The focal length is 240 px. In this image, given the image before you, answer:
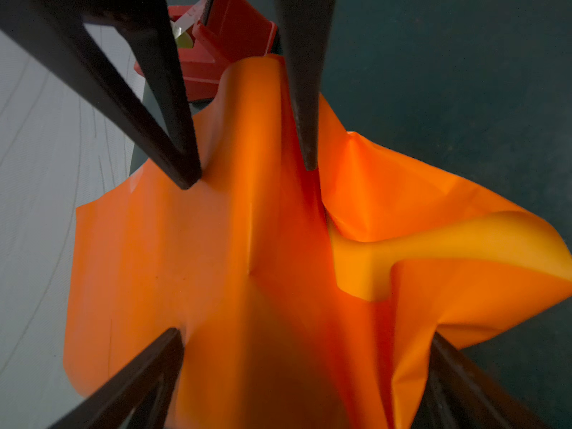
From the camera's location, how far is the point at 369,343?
11.1 cm

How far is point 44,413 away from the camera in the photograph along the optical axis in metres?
0.324

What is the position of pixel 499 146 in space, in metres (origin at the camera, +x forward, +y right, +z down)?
(0.100, 0.095, -0.028)

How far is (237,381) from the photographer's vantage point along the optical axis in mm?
74

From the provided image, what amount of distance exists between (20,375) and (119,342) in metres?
0.318

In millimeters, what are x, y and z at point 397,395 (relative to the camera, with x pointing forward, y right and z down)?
(96, 45, 68)

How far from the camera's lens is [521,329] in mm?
87

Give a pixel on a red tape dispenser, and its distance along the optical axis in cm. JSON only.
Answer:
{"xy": [227, 40], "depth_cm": 19.1}

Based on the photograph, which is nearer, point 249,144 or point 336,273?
point 249,144

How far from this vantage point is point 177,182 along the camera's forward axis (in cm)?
10.1

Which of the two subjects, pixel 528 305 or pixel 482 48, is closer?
pixel 528 305

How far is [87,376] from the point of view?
15.9 cm

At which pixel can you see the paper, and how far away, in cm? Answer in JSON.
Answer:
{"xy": [220, 259], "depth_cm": 8.6}

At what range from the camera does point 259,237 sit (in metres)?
0.082

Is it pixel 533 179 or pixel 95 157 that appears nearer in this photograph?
pixel 533 179

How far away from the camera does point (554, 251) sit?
0.082 metres

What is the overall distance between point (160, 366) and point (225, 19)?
21.6 centimetres

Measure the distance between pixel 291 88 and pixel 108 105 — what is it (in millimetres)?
55

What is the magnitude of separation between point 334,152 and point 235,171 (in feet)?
0.207
